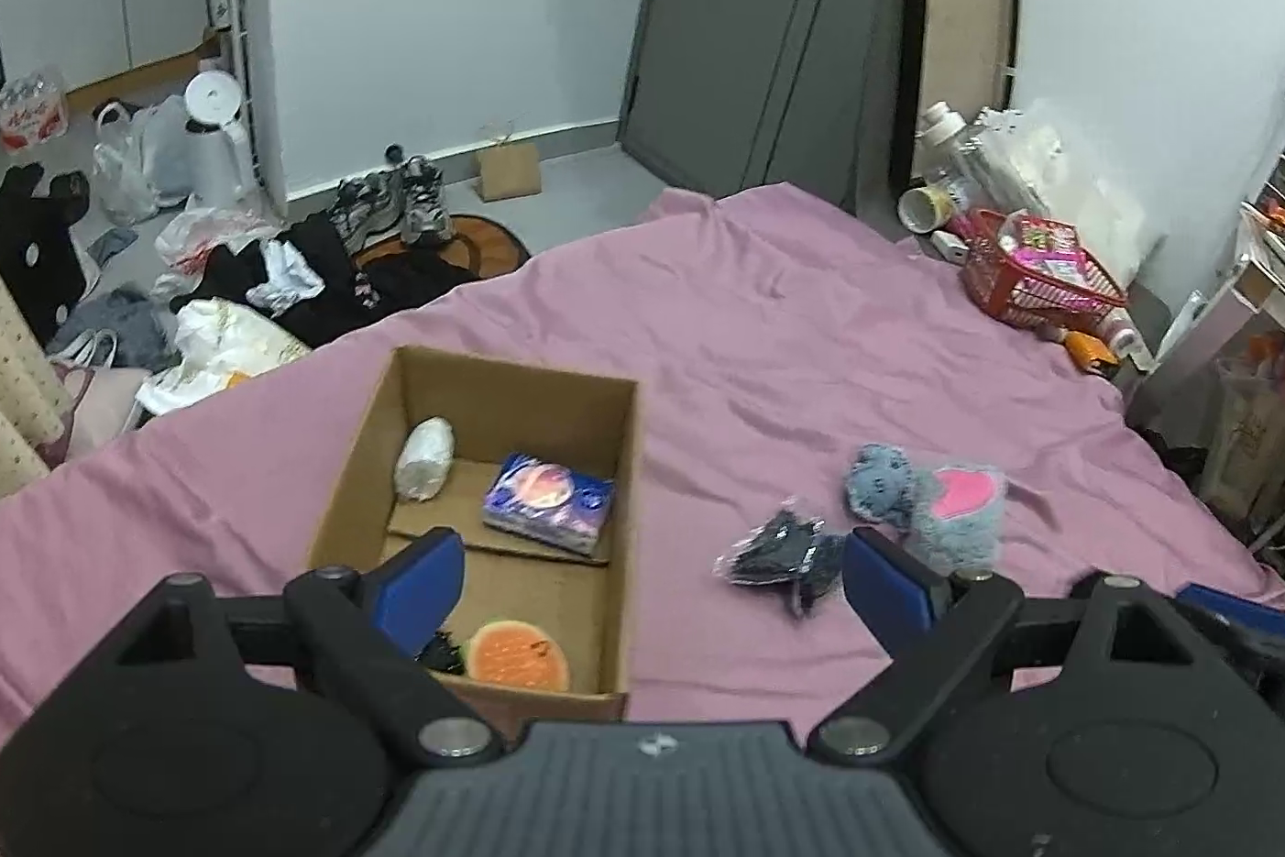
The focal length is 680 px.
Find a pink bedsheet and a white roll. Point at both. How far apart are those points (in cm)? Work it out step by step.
Pink bedsheet: at (801, 332), depth ≈ 58.0 cm
White roll: at (424, 458), depth ≈ 38.6 cm
Offset across the image ≈ 27.6 cm
Depth offset = 58.0 − 38.6 = 19.4 cm
Total distance = √(offset across the image² + depth offset²) = √(27.6² + 19.4²) = 33.7 cm
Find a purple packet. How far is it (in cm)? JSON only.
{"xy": [548, 503], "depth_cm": 39.5}
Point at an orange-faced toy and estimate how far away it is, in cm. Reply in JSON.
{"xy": [516, 654], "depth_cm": 31.6}
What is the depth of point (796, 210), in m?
0.734
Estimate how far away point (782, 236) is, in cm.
68.3
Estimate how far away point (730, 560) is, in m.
0.410
